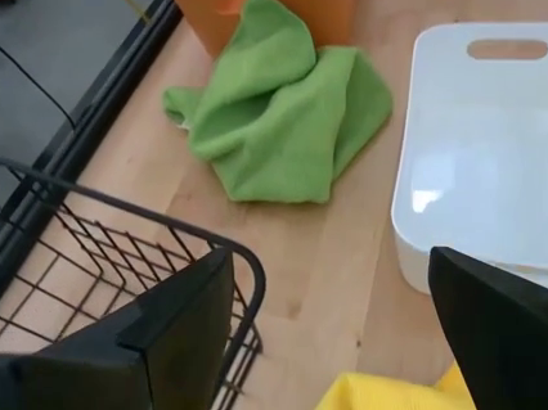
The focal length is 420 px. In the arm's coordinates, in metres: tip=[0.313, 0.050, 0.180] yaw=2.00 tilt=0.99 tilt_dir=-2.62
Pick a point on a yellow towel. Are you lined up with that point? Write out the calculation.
Yellow towel: pixel (368, 401)
Going straight down, the gripper lands at: (355, 401)
Error right in the image ≈ 0.007 m
Error up in the image ≈ -0.001 m
Image right, in the arm's axes = (cos(yaw), sin(yaw)) = (cos(2.00), sin(2.00)) = (-0.416, 0.909)
Image up, in the arm's axes = (-sin(yaw), cos(yaw)) = (-0.909, -0.416)
Move = error right × image right + error up × image up = 0.007 × (-0.416, 0.909) + (-0.001) × (-0.909, -0.416) = (-0.002, 0.007) m
New position = tip + move = (0.313, 0.050) + (-0.002, 0.007) = (0.311, 0.057) m
Length of the move = √((-0.002)² + 0.007²) = 0.007 m
Lined up (within 0.02 m)? 0.007 < 0.02, so yes
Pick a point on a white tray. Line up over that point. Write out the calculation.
White tray: pixel (511, 184)
Going straight down, the gripper lands at: (355, 401)
Error right in the image ≈ 0.136 m
Error up in the image ≈ 0.155 m
Image right, in the arm's axes = (cos(yaw), sin(yaw)) = (cos(2.00), sin(2.00)) = (-0.416, 0.909)
Image up, in the arm's axes = (-sin(yaw), cos(yaw)) = (-0.909, -0.416)
Move = error right × image right + error up × image up = 0.136 × (-0.416, 0.909) + 0.155 × (-0.909, -0.416) = (-0.197, 0.059) m
New position = tip + move = (0.313, 0.050) + (-0.197, 0.059) = (0.116, 0.109) m
Length of the move = √((-0.197)² + 0.059²) = 0.206 m
Lined up before the move (within 0.02 m)? 0.206 ≥ 0.02, so no
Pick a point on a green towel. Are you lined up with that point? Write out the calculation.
Green towel: pixel (291, 108)
Going straight down, the gripper lands at: (355, 401)
Error right in the image ≈ -0.030 m
Error up in the image ≈ 0.207 m
Image right, in the arm's axes = (cos(yaw), sin(yaw)) = (cos(2.00), sin(2.00)) = (-0.416, 0.909)
Image up, in the arm's axes = (-sin(yaw), cos(yaw)) = (-0.909, -0.416)
Move = error right × image right + error up × image up = -0.030 × (-0.416, 0.909) + 0.207 × (-0.909, -0.416) = (-0.176, -0.113) m
New position = tip + move = (0.313, 0.050) + (-0.176, -0.113) = (0.137, -0.063) m
Length of the move = √((-0.176)² + (-0.113)²) = 0.209 m
Lined up (within 0.02 m)? 0.209 ≥ 0.02, so no
